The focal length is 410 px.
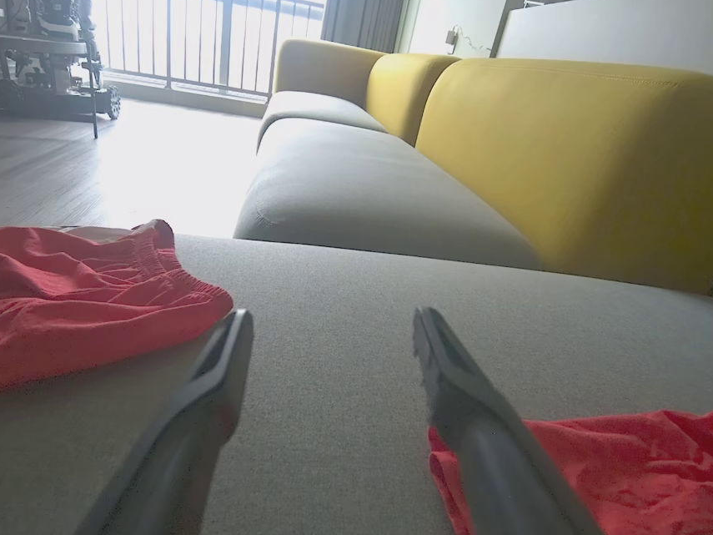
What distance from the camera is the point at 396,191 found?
821 millimetres

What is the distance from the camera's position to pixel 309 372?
294 millimetres

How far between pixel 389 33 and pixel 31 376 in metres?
3.42

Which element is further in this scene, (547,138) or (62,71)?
(62,71)

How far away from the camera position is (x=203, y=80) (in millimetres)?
3156

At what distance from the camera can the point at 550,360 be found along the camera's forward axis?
36.1cm

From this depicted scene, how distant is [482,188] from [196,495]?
42.71 inches

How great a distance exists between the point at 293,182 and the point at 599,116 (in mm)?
560

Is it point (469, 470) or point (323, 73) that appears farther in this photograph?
point (323, 73)

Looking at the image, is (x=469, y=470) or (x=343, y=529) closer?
(x=469, y=470)

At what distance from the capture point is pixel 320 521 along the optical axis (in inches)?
8.22

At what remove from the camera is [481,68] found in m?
1.19

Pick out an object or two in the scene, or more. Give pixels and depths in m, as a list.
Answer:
- garment [596,476]: 0.251 m
- yellow backrest [589,150]: 0.740 m

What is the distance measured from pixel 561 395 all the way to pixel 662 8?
44.07 inches

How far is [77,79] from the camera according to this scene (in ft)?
7.33

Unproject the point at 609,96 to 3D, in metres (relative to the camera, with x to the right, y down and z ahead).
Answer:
(0.445, -0.302, 0.728)

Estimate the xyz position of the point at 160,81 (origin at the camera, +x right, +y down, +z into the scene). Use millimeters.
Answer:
(-1564, -1487, 3083)

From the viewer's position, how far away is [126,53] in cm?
296.4
